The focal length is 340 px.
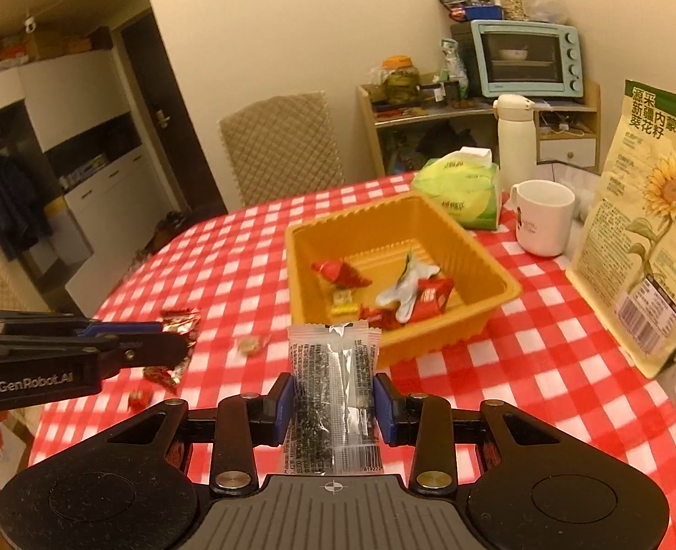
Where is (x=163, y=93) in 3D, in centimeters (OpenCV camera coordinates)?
(-165.1, -176.7, 263.5)

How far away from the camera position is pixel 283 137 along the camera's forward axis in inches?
48.68

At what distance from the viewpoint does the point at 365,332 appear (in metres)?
0.153

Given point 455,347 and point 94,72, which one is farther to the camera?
point 94,72

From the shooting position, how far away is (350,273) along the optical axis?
1.434 ft

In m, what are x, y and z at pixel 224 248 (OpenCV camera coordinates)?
(-0.224, -0.054, 0.649)

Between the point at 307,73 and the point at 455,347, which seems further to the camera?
the point at 307,73

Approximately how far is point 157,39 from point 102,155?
1.212 metres

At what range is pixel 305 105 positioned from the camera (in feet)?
3.874

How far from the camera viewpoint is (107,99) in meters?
2.205

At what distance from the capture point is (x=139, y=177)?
8.724 feet

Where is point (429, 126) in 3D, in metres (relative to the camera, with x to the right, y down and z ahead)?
(0.399, -0.649, 1.361)

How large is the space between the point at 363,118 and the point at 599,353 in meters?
1.332

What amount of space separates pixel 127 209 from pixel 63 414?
8.539ft

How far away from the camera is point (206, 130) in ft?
4.557

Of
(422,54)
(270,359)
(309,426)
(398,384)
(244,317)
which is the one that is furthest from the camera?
(422,54)

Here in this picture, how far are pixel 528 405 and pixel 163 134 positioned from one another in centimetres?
356.1

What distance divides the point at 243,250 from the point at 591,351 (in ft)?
1.862

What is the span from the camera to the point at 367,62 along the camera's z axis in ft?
4.015

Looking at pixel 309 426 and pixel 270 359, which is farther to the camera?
pixel 270 359

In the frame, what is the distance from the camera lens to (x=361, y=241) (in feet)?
1.683

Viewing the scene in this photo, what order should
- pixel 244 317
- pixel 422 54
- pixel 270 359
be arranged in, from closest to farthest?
pixel 270 359 < pixel 244 317 < pixel 422 54

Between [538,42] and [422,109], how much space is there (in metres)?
0.561
